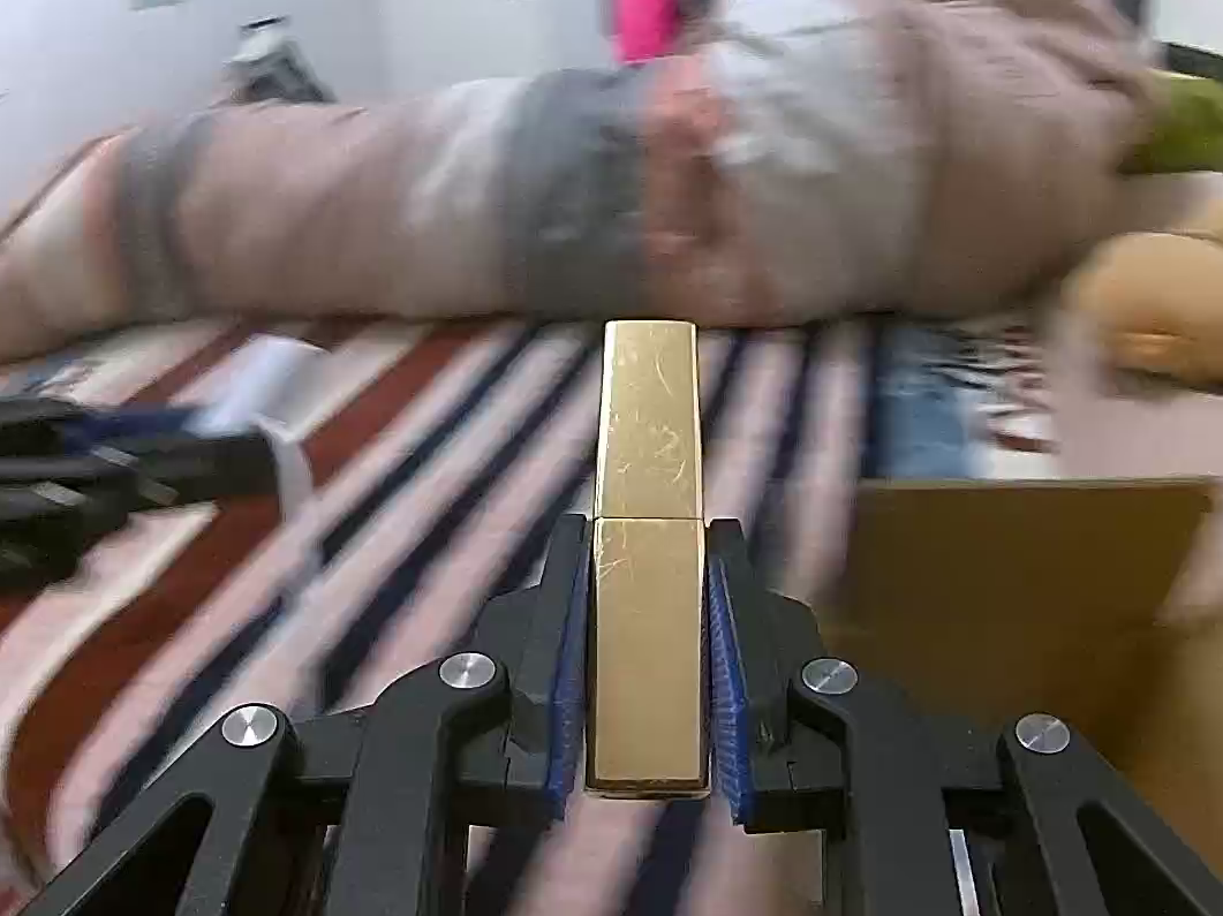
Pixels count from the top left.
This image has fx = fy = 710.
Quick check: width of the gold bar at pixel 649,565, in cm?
1.7 centimetres
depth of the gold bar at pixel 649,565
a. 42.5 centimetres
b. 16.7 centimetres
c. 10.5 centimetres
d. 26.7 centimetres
c. 10.5 centimetres
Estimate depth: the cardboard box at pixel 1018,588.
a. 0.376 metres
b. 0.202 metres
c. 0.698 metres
b. 0.202 metres
